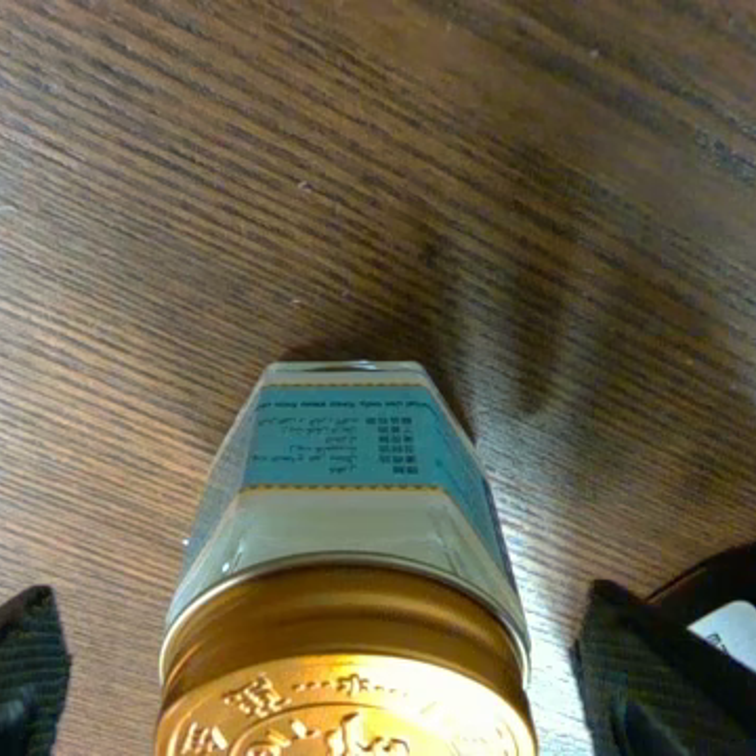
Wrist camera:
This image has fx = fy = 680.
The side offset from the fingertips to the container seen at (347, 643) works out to 0.3 centimetres right.
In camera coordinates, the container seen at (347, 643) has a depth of 6.9 centimetres.
